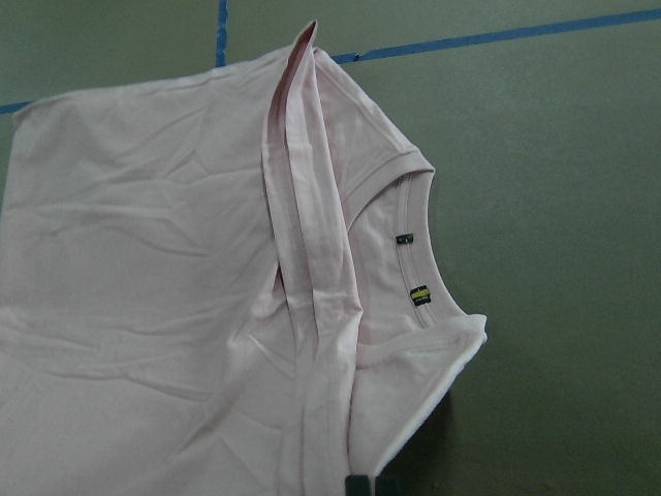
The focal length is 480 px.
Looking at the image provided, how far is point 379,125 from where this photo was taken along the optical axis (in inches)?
14.63

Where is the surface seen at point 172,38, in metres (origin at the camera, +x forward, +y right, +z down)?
(0.464, -0.154, -0.202)

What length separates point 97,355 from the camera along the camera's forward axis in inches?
13.96

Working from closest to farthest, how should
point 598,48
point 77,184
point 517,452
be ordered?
point 517,452 → point 598,48 → point 77,184

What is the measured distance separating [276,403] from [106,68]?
14.34 inches

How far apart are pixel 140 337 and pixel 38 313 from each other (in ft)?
0.313

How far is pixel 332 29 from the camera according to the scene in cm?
43.2

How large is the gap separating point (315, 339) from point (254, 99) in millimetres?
215

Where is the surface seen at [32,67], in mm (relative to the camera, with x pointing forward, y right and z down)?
(484, -305, -182)

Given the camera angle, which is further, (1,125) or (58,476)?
(1,125)

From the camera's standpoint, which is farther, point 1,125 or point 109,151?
point 1,125

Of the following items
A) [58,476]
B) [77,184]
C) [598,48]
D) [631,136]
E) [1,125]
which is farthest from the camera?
[1,125]

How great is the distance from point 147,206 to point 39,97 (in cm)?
19.2

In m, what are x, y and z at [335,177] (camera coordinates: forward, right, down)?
(0.363, 0.003, -0.053)

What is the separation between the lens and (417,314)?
31.4cm

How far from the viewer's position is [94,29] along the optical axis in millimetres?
488

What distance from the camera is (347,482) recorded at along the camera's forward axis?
0.152m

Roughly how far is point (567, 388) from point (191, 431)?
0.244 meters

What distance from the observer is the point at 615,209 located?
1.086 ft

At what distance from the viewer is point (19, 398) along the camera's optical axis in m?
0.354

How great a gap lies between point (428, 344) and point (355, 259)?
0.082 m

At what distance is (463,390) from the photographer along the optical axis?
30.6 centimetres

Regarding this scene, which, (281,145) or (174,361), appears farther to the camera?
(281,145)
